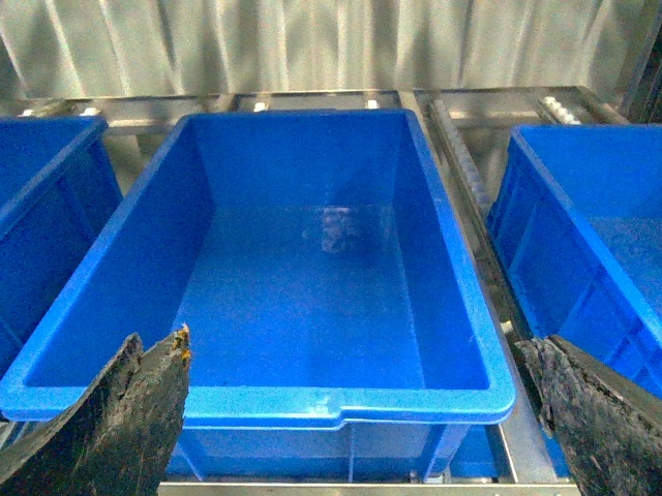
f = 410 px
1. Give the 3D distance separating the spot at pixel (236, 285) and the spot at pixel (396, 257). Report lengths in cm.
24.4 centimetres
2. Give the 3D distance separating the spot at pixel (410, 337) and the spot at pixel (227, 208). Report lengths in cm.
41.6 centimetres
3. Give the 3D distance separating the spot at pixel (304, 375) and the spot at pixel (499, 460). Report lengths in cm.
21.8 centimetres
4. I wonder if the spot at pixel (227, 208) is further away from the camera than the spot at pixel (304, 375).
yep
5. Need depth of the spot at pixel (236, 285) from the camera. Report lengths in cm.
59.5 centimetres
